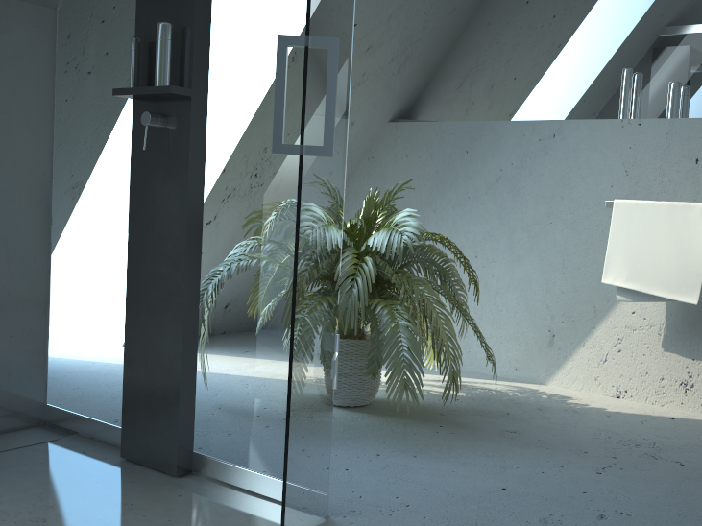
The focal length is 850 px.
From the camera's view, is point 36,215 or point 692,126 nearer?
point 36,215

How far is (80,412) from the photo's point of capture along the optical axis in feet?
9.07

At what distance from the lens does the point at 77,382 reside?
2.77 metres

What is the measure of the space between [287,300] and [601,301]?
203 cm

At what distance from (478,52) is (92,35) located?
7.13ft

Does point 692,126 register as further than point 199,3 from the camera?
Yes

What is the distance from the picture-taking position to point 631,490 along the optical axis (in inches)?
97.6

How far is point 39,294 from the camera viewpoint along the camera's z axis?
9.29ft

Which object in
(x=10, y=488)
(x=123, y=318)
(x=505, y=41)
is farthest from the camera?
(x=505, y=41)

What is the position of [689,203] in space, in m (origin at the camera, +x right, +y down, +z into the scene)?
(1.33, -0.23, 3.34)

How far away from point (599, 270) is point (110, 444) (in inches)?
87.9

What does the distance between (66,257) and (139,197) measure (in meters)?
0.49

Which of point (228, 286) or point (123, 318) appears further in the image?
point (123, 318)

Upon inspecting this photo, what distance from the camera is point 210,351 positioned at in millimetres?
2385

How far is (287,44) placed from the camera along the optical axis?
42.7 inches

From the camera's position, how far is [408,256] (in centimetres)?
348

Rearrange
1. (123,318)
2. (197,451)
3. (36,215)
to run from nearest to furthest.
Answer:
1. (197,451)
2. (123,318)
3. (36,215)

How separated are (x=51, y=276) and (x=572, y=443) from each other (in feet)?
6.12

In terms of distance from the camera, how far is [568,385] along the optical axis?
12.7 feet

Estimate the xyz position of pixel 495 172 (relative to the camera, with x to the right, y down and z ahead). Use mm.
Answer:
(693, -436, 4087)

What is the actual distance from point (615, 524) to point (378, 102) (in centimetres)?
263

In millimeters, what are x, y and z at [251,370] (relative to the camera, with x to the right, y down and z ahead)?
(-268, 288, 2290)

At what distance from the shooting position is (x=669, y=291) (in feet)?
11.1
